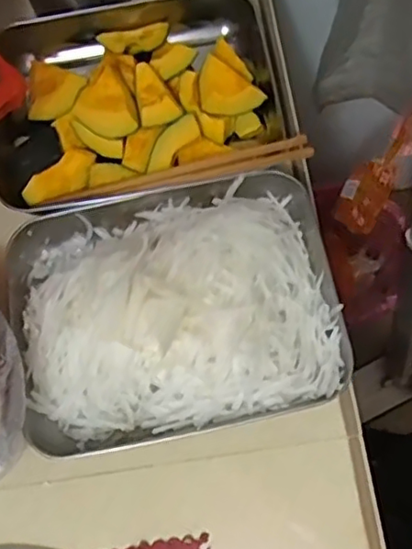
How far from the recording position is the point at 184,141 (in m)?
0.54

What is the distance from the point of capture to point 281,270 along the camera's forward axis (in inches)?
19.69

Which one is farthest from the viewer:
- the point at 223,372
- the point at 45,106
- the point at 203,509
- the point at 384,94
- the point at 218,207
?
the point at 384,94

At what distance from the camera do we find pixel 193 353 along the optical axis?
0.47 metres

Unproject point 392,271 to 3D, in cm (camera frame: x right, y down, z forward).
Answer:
(38.4, -0.7, 126.1)

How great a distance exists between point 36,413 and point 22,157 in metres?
0.23

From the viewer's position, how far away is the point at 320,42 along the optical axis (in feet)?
2.87

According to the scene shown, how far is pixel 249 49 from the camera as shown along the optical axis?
0.59 m

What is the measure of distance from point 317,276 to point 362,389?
3.006ft

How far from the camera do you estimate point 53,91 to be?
578 millimetres

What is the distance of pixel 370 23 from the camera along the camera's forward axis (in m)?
0.83

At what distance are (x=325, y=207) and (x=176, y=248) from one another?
73.6 cm

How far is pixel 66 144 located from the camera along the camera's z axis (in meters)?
0.56

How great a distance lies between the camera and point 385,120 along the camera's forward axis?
102.2cm

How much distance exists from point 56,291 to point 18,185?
12.4cm

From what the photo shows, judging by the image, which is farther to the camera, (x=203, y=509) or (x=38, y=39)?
(x=203, y=509)

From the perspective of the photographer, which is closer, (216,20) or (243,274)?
(243,274)

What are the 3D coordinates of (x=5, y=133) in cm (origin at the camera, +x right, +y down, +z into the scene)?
(-18.7, -13.2, 57.5)

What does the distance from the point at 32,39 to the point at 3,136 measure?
0.10 meters

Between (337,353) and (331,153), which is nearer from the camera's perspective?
(337,353)

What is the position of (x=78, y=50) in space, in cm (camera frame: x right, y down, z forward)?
(-12.7, -22.2, 60.7)

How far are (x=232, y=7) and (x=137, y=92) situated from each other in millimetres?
127

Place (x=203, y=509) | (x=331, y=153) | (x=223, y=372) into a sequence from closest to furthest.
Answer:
(x=223, y=372)
(x=203, y=509)
(x=331, y=153)
